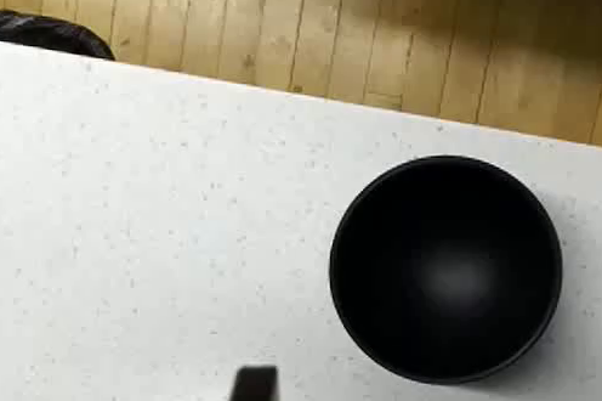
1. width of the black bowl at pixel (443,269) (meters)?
Just about 0.124 m.
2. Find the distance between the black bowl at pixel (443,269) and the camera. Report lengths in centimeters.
Approximately 52.5 cm.
